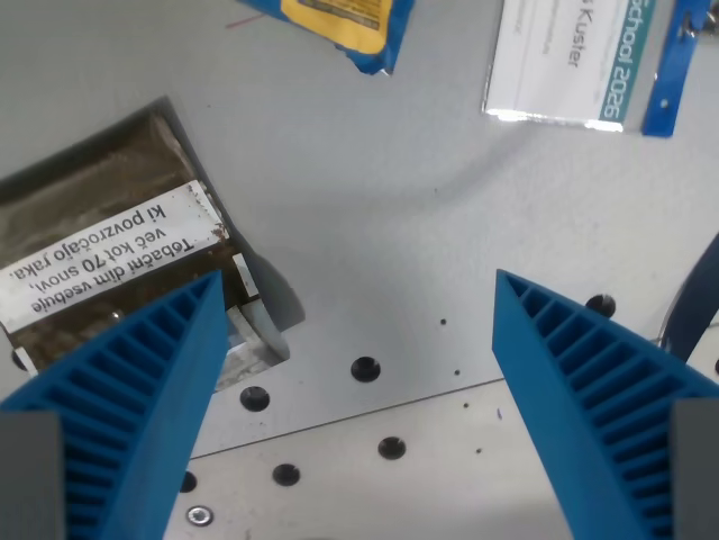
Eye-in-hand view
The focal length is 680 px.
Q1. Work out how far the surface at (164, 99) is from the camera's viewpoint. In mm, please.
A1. 343 millimetres from the camera.

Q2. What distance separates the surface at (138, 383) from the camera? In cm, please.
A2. That's 11.3 centimetres.

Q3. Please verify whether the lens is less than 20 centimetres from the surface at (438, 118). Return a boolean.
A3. False

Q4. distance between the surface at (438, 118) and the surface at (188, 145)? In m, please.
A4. It's about 0.130 metres.

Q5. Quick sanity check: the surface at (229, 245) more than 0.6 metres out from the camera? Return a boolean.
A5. False

